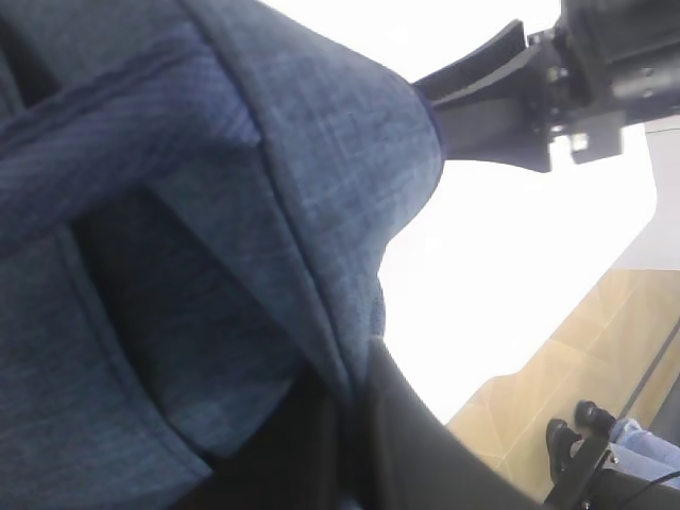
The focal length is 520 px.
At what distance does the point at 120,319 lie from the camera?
10.1 cm

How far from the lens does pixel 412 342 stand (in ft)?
1.456

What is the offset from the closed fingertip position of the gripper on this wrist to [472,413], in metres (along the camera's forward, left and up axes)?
(1.515, -0.408, -0.513)

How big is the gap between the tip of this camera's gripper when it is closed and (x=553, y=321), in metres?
0.531

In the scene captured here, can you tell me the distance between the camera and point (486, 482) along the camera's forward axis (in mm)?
66

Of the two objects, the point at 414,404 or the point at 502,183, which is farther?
the point at 502,183

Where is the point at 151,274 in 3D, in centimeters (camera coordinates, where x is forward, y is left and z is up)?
(9.9, 3.6, -0.7)

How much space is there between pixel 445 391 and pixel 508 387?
141.7 cm

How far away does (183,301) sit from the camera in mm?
101

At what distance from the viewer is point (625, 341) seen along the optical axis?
92.13 inches

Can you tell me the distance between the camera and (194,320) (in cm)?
10.2

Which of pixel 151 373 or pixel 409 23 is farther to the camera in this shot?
pixel 409 23

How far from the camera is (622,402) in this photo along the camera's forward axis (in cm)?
232.4

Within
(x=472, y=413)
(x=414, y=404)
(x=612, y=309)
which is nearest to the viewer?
(x=414, y=404)

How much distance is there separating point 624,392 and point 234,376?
2.660 metres

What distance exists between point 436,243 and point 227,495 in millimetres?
405

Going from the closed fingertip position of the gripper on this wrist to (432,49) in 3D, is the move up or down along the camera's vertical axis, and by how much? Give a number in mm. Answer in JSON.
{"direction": "up", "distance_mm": 197}

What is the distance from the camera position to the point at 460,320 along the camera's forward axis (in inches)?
19.03

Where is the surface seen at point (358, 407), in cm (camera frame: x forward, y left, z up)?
(9.3, -0.3, -3.0)

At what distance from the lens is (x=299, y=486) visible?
0.065 metres

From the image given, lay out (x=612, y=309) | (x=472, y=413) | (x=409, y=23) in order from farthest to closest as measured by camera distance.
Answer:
1. (x=612, y=309)
2. (x=472, y=413)
3. (x=409, y=23)

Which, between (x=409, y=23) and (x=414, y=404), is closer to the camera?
(x=414, y=404)

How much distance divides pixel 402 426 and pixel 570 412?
2.233 meters

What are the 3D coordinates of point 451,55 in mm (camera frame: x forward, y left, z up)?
(467, -99, 162)

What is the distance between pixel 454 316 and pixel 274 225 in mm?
414

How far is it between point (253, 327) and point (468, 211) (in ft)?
1.330

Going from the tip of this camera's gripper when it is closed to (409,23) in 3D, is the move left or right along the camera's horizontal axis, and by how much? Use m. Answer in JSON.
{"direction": "right", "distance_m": 0.055}
